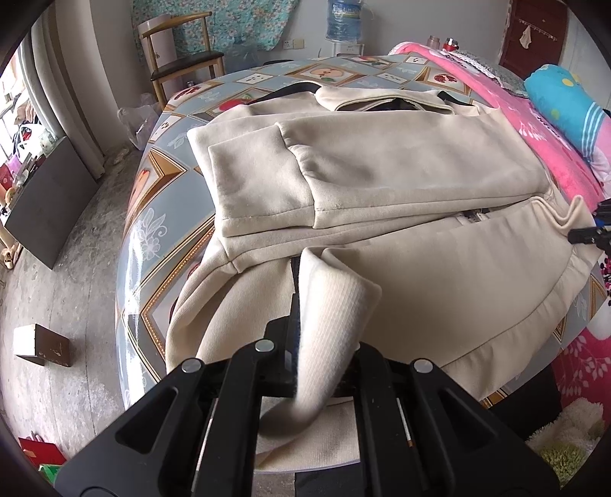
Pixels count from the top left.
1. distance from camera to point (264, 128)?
203 mm
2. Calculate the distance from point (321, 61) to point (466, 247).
576 mm
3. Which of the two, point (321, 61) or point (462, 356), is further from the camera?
point (321, 61)
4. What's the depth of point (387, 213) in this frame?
156 mm
